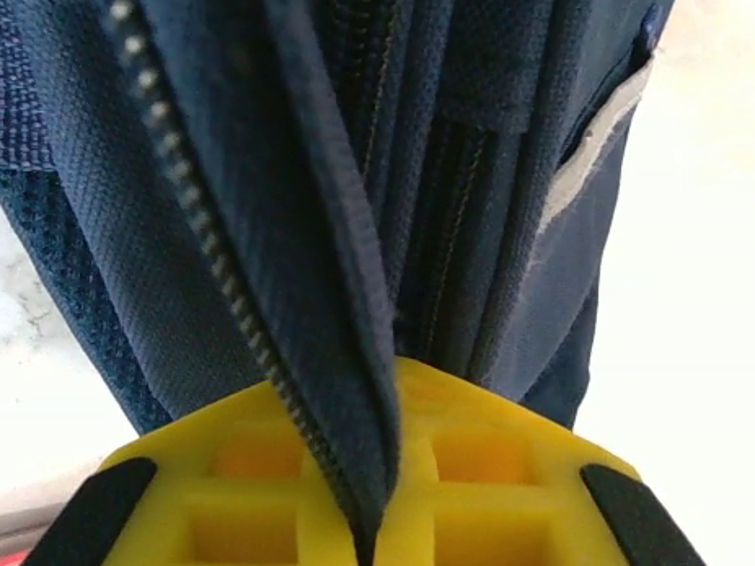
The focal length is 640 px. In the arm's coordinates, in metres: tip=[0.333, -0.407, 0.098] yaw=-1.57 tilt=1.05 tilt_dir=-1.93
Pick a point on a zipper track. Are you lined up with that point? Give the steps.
Zipper track: pixel (191, 198)
Spot straight below the gripper: (248, 322)
Gap right in the image ≈ -0.016 m
Gap up in the image ≈ 0.054 m
Image right, in the arm's axes = (cos(yaw), sin(yaw)) = (cos(-1.57), sin(-1.57)) = (0.001, -1.000)
Image up, in the arm's axes = (-sin(yaw), cos(yaw)) = (1.000, 0.001)
Move = gap right × image right + gap up × image up = -0.016 × (0.001, -1.000) + 0.054 × (1.000, 0.001) = (0.054, 0.016) m
New position = tip + move = (0.333, -0.407) + (0.054, 0.016) = (0.387, -0.391) m
Distance to move = √(0.054² + 0.016²) = 0.056 m
Lined up (within 0.02 m)? 0.056 ≥ 0.02, so no
